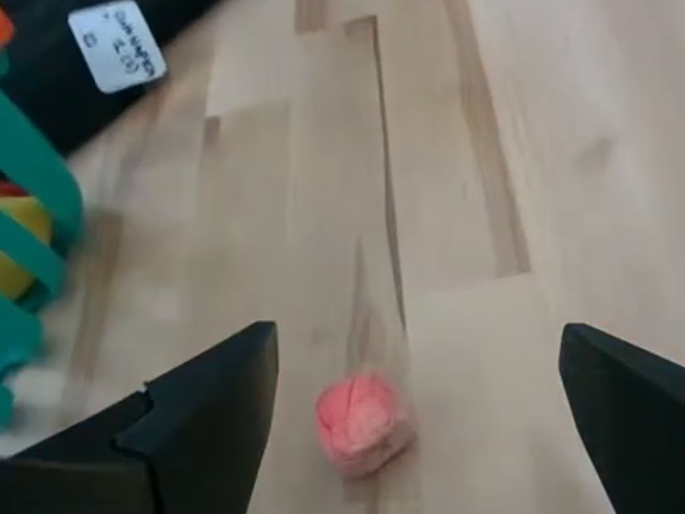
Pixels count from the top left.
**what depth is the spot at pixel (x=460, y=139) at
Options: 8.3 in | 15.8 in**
8.3 in

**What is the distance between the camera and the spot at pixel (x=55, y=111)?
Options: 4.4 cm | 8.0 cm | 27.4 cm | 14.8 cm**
27.4 cm

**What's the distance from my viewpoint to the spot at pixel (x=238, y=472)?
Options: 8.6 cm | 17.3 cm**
8.6 cm

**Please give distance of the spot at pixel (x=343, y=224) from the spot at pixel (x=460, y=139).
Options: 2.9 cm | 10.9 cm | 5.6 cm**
5.6 cm

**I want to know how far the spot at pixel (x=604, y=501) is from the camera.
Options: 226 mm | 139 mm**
139 mm

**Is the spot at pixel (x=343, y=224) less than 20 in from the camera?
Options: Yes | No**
Yes

